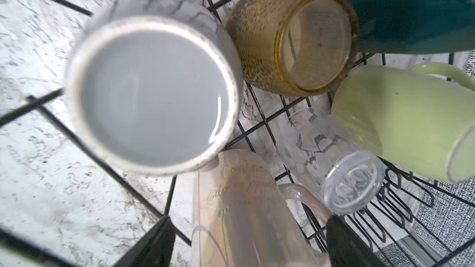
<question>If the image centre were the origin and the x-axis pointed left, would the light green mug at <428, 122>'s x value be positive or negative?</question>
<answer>negative</answer>
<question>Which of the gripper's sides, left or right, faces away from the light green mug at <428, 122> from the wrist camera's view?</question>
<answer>left</answer>
